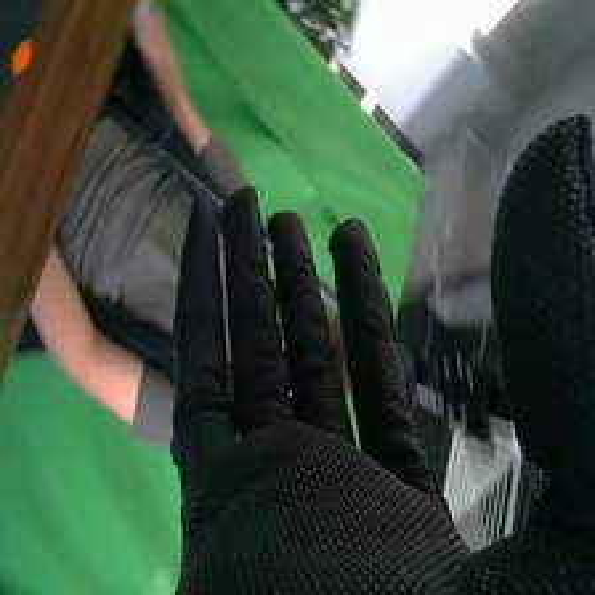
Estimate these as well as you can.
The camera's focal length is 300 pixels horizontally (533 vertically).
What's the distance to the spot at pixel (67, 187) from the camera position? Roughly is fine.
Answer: The depth is 350 mm.
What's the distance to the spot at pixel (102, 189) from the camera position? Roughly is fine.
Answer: The depth is 656 mm.
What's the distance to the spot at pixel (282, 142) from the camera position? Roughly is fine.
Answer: The depth is 1345 mm.
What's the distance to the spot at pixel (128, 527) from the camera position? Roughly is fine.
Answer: The depth is 1142 mm.
